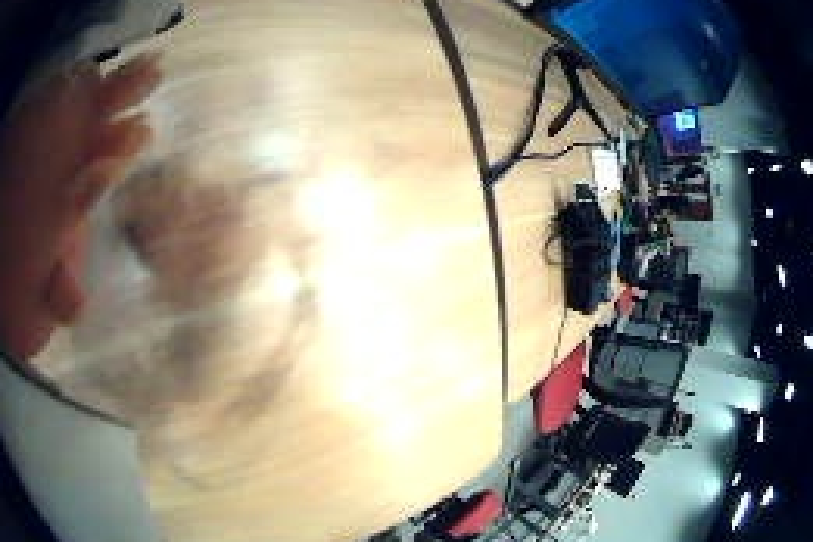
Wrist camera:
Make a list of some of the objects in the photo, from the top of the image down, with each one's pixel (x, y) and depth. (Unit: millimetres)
1. black cable: [503, 163], 259 mm
2. black bag: [587, 238], 296 mm
3. red chair: [559, 394], 854 mm

